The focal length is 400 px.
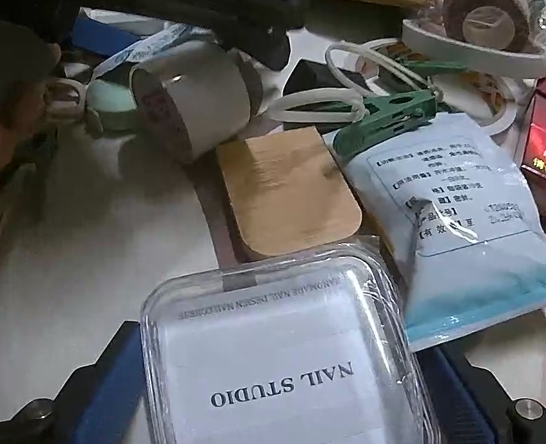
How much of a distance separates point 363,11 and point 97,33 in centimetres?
17.0

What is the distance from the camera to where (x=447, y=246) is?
0.110m

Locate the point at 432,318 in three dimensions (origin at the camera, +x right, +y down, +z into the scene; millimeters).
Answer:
(44, 27, 102)

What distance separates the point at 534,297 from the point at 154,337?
0.369 ft

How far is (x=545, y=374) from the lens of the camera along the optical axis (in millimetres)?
99

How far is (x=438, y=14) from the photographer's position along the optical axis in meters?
0.179

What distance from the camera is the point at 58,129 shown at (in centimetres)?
17.0

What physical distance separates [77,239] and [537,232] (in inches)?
6.22

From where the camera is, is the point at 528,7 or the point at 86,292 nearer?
the point at 86,292

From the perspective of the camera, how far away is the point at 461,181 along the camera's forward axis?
0.122 metres

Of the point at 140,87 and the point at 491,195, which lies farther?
the point at 140,87

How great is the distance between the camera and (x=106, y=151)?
16.1cm

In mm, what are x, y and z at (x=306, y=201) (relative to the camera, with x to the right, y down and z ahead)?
(11, -7, 134)

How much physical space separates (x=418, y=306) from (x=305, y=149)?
72mm

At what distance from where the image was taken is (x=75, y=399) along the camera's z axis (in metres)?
0.075

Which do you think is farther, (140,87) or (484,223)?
(140,87)

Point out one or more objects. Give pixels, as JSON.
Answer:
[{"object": "clear plastic box", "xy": [287, 392]}]

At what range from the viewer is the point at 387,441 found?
88 millimetres
